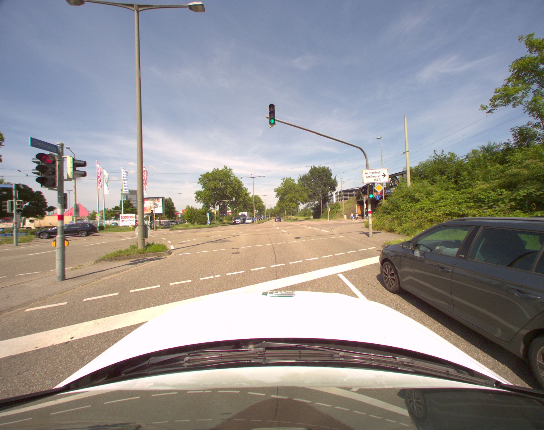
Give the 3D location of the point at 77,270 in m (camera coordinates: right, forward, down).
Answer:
(-6.08, 6.24, 1.71)

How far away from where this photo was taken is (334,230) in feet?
58.7

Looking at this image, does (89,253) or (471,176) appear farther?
(471,176)

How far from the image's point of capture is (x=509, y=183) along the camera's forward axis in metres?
9.55

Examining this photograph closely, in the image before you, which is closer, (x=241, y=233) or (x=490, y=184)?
(x=490, y=184)

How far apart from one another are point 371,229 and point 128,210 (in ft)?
210

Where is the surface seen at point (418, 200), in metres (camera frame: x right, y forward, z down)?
(10.93, 15.55, -0.99)

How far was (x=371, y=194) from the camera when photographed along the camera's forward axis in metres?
49.2

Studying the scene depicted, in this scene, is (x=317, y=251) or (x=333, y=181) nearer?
(x=317, y=251)

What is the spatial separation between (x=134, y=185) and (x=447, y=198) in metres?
17.1

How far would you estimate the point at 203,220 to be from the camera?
193 feet

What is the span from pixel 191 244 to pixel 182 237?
4696 mm

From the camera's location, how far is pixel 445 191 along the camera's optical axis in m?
14.4

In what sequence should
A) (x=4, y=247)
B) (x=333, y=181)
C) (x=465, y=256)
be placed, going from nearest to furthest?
(x=465, y=256) < (x=4, y=247) < (x=333, y=181)

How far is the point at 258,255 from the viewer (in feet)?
25.2

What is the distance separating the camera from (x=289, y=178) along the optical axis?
6084 centimetres

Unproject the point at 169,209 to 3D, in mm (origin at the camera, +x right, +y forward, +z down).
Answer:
(-27523, 52899, -1196)

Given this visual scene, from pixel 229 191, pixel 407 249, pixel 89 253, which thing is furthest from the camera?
pixel 229 191

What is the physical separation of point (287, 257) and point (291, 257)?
179 millimetres

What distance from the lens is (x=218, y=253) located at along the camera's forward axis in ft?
27.2

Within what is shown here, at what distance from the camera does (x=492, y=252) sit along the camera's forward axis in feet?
7.62

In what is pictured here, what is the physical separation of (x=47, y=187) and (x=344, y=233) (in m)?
14.8

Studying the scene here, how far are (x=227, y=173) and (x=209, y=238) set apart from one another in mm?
35427
